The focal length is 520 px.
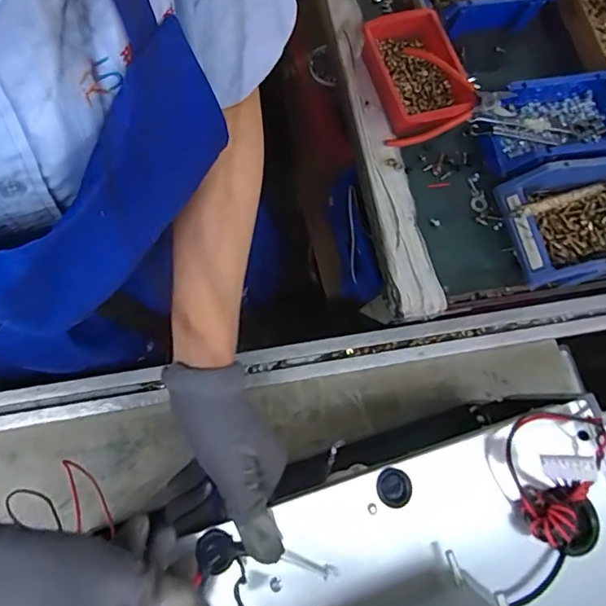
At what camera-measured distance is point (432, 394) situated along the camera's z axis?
0.606 metres

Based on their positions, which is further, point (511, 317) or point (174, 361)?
point (511, 317)

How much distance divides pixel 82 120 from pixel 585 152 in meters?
0.575

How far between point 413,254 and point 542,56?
344mm

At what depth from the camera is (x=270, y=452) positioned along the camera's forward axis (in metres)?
0.392

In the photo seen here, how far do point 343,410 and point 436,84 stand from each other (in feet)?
1.332

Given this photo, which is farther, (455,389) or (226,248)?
(455,389)

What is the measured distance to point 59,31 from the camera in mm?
191

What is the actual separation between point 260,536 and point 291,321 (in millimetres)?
762

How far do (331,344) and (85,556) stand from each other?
35.2 centimetres

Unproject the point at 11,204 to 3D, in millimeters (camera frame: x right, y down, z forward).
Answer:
(-149, -51, 249)

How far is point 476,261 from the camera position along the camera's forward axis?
614 millimetres

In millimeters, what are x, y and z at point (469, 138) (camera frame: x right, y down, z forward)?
(207, -209, 631)

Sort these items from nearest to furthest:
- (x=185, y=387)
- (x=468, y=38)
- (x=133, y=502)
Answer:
(x=185, y=387) → (x=133, y=502) → (x=468, y=38)

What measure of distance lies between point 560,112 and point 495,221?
168 millimetres

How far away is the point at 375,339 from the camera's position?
1.986ft

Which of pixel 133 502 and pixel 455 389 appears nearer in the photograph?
pixel 133 502

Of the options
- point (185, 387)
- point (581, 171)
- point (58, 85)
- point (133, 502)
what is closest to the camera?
point (58, 85)

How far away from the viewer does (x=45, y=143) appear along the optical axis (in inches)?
8.72

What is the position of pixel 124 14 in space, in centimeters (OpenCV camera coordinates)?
(-8.0, -12.9, 20.6)

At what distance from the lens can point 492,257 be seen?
61.6 centimetres

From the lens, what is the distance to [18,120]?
0.673 ft

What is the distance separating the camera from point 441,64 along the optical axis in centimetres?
61.3
